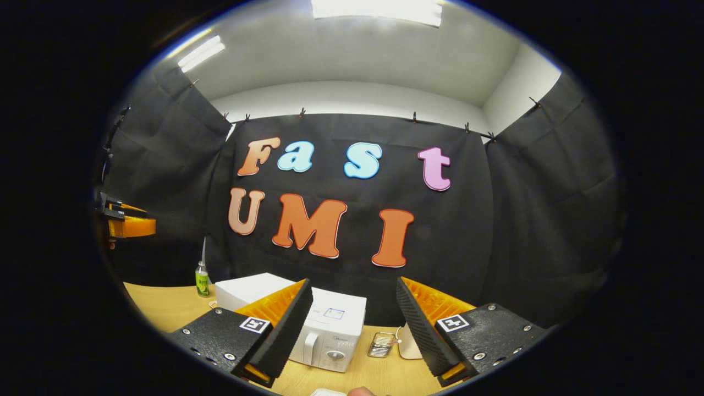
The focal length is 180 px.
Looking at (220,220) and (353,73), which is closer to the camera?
(220,220)

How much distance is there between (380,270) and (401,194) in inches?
15.24

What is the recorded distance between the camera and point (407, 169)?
79.1 cm

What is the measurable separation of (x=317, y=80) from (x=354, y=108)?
949 mm

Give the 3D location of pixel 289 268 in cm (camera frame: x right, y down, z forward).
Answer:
(-30.2, 35.0, 73.7)

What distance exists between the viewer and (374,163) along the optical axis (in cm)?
82.0

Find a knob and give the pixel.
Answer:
(335, 356)

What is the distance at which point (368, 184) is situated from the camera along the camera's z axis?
0.790 m

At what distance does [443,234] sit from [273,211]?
0.825 meters

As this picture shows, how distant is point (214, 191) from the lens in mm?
893

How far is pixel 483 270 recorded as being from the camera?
0.606 meters

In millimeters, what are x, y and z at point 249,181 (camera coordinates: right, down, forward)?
(-605, -141, 888)

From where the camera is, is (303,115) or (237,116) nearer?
(303,115)

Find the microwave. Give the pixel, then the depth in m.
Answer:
(336, 332), 0.275 m

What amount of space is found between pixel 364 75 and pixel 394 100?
622 millimetres

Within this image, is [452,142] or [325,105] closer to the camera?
[452,142]

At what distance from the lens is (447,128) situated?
2.881 ft

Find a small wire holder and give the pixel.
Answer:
(380, 345)

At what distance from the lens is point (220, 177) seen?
0.922m

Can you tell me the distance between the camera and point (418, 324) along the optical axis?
0.260ft

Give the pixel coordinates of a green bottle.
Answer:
(201, 279)
